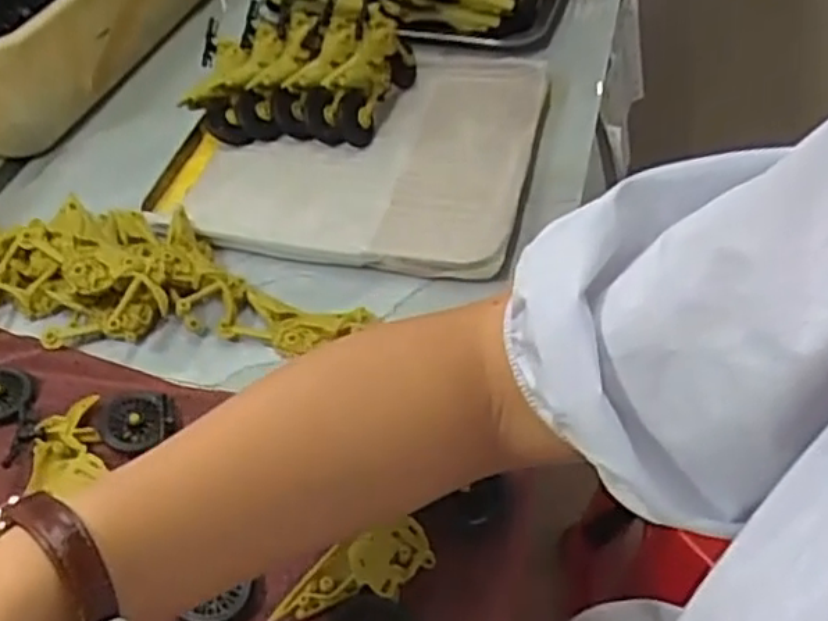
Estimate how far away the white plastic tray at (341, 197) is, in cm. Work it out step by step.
Edges: (217, 145), (525, 181)
True size ≈ 22.2 cm
Apparent size = √((525 − 217)² + (181 − 145)²) = 310 px
Focal length ≈ 860 px
Distance from the camera = focal length × true size / apparent size = 860 × 22.2 / 310 = 61.6 cm
